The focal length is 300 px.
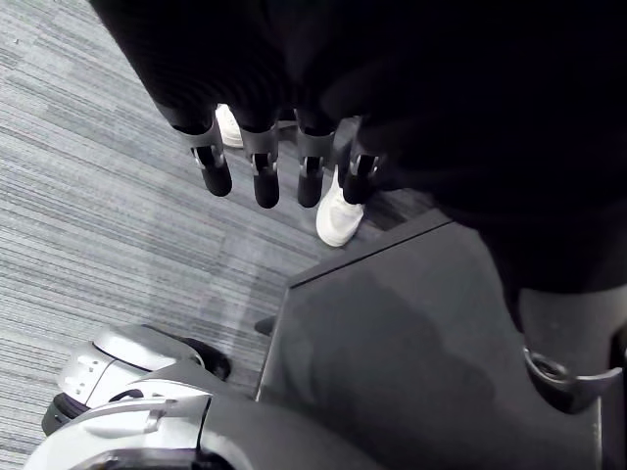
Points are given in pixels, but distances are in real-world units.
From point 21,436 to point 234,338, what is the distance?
341 millimetres

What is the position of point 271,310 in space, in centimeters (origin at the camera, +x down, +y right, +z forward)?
(14.4, -10.5, 62.6)

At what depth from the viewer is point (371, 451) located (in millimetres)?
175

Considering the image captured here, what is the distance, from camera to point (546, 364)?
82 millimetres

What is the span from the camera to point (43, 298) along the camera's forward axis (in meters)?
0.485

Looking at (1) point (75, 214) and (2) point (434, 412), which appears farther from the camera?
(1) point (75, 214)

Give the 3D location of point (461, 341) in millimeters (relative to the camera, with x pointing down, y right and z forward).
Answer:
(49, 70, 147)

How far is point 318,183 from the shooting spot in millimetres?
180

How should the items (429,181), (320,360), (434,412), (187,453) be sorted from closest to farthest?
1. (429,181)
2. (187,453)
3. (434,412)
4. (320,360)

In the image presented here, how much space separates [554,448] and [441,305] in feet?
0.254

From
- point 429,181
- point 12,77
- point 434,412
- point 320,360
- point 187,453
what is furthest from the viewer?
point 12,77

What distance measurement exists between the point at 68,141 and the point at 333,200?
51.5cm

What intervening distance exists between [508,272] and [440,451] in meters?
0.110

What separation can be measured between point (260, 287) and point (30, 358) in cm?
37.9

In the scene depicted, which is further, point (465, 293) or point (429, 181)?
point (465, 293)

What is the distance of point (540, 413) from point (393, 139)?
114 mm

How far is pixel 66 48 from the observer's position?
0.562 metres

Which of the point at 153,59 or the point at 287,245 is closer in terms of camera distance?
the point at 153,59

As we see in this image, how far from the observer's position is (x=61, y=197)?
52.0 cm

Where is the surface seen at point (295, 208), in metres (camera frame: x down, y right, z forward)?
(-0.082, -0.060, 0.687)

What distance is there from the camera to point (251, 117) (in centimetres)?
10.8

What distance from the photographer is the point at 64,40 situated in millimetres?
562

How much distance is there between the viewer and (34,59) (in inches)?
21.17
